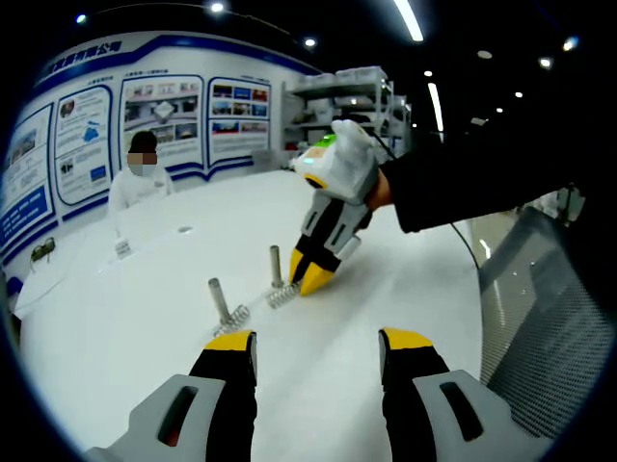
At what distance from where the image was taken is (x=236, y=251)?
0.347m

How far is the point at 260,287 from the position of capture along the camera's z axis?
0.262 meters

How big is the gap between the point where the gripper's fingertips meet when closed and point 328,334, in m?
0.091

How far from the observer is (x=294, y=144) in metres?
2.944

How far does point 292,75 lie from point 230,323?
11.171 ft

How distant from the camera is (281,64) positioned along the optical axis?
7.078 feet

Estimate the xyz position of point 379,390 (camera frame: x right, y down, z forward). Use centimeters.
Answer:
(5.6, 13.3, 13.2)

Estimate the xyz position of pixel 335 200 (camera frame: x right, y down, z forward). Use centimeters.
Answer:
(2.6, -4.3, 24.6)

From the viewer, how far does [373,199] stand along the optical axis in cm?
21.8

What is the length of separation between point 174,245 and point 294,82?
3235 mm

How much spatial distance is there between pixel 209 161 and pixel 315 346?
7.829ft

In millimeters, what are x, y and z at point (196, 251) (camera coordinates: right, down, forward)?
(-222, 29, 339)

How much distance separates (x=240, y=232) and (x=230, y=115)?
2.279m

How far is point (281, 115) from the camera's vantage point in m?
2.578

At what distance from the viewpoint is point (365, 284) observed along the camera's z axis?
271 mm

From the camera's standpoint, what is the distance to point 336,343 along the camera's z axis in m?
0.184

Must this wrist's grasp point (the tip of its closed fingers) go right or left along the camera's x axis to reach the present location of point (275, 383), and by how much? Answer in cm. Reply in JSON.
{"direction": "left", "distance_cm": 3.7}

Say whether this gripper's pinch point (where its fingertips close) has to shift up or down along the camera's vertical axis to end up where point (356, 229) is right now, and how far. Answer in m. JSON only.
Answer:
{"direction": "up", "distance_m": 0.066}

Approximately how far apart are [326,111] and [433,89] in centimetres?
304.0

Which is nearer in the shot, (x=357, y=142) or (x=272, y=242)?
(x=357, y=142)

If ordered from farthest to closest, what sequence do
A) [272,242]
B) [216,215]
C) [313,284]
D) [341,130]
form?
1. [216,215]
2. [272,242]
3. [313,284]
4. [341,130]

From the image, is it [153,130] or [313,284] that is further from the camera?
[153,130]

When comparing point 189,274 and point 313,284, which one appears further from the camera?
point 189,274

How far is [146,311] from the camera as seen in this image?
19.0cm

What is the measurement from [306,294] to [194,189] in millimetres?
947

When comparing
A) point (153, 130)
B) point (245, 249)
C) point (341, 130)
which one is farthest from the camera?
point (153, 130)

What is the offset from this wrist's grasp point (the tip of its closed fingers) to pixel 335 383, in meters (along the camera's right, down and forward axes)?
(0.015, 0.069, 0.027)
